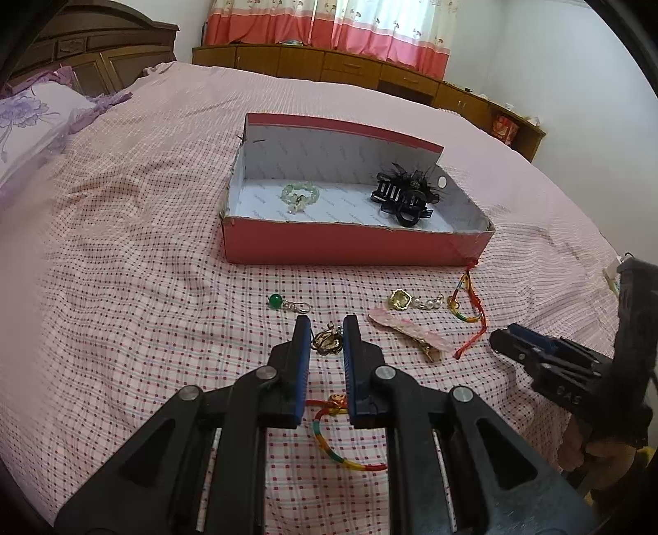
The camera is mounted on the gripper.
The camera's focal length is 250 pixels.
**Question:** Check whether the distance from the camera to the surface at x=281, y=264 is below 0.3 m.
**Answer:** Yep

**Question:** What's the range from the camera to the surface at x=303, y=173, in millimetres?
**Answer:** 317 mm

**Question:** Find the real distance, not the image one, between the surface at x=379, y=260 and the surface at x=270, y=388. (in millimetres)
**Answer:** 167 mm

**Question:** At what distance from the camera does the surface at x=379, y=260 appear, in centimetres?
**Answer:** 21.9 cm

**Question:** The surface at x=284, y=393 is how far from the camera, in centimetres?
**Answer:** 6.9 cm

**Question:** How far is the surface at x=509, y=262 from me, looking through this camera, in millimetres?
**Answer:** 276 mm

